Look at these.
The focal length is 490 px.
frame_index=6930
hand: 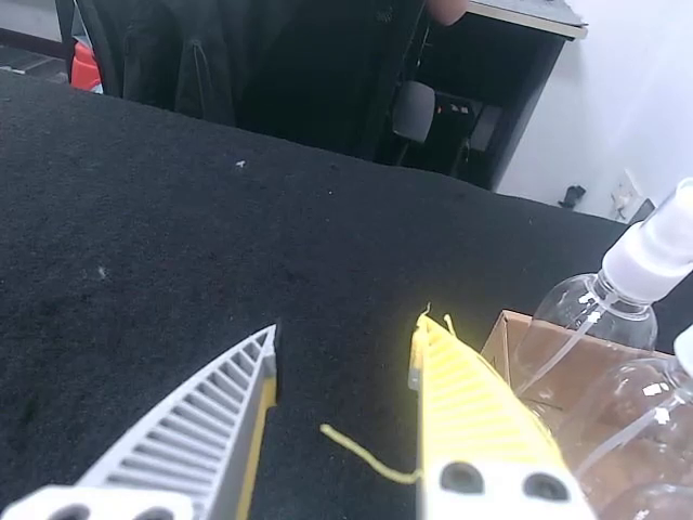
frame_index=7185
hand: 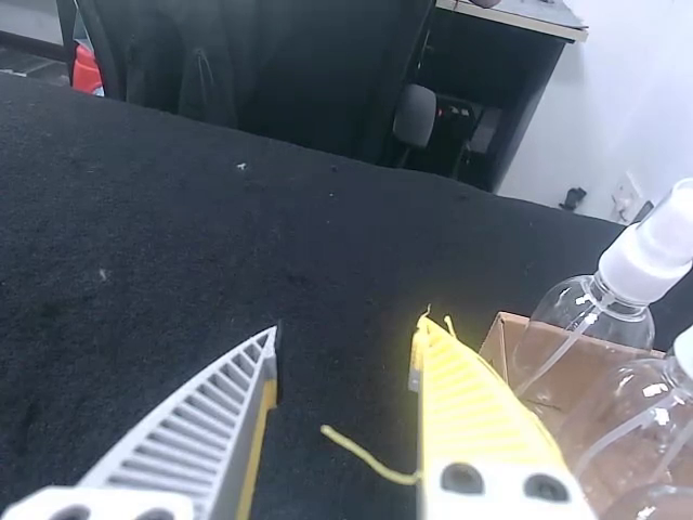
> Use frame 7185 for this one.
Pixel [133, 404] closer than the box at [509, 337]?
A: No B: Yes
A
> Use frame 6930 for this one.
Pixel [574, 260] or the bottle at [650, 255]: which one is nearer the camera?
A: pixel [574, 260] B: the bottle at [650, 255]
B
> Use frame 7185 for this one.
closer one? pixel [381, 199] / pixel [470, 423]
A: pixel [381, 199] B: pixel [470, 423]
B
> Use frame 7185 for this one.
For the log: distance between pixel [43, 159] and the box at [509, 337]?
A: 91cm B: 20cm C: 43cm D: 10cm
C
